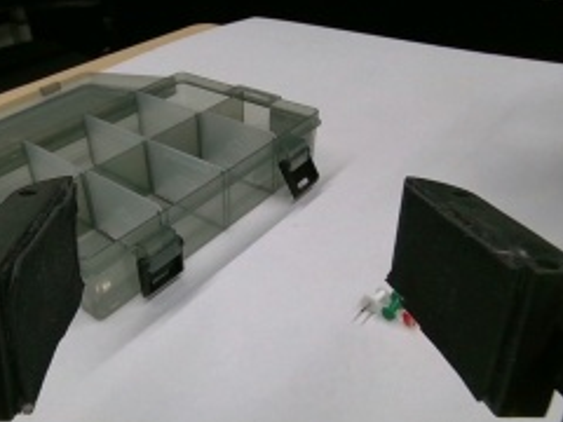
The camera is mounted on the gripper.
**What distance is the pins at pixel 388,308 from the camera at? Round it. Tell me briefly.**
Approximately 25 cm.

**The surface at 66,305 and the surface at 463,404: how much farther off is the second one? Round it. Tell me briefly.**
12 cm more distance.

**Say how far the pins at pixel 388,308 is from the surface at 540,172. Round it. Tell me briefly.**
Close to 18 cm.

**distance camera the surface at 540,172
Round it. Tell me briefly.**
Its depth is about 37 cm.

